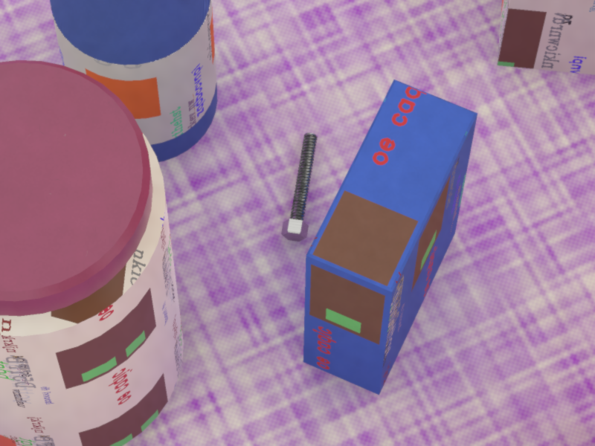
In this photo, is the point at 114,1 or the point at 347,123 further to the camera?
the point at 347,123

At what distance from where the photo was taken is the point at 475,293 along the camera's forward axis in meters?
0.71

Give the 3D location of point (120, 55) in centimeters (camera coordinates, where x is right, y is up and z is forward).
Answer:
(-5.7, 5.3, 65.6)

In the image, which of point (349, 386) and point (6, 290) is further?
point (349, 386)

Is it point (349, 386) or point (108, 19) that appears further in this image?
point (349, 386)

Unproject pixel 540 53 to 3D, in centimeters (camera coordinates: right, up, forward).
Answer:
(8.7, 6.0, 73.4)

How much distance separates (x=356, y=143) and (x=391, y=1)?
0.195ft

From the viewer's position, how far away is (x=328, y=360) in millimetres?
686

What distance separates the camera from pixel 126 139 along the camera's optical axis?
0.57 m

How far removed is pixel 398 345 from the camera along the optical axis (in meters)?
0.69

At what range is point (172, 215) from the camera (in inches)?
28.38

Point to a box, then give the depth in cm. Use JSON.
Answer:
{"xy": [385, 236], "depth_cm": 61.6}

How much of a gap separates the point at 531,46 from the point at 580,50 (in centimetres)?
1.7

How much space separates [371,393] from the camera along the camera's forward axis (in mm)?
695

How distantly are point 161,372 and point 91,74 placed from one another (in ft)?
0.33

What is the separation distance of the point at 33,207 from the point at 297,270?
0.17 m

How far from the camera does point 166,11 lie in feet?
2.12

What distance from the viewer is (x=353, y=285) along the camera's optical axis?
24.33 inches
